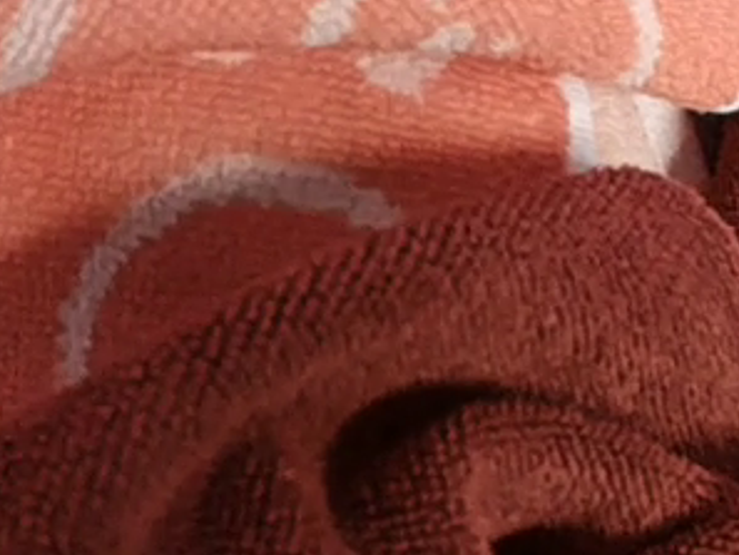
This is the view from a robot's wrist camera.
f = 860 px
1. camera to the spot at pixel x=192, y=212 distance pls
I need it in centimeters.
9
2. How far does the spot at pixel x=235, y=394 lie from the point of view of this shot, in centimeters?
7
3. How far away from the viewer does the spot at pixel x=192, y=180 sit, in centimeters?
9
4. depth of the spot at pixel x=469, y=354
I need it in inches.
3
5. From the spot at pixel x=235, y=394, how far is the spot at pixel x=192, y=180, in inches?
1
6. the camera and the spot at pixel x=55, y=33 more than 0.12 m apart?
Nope
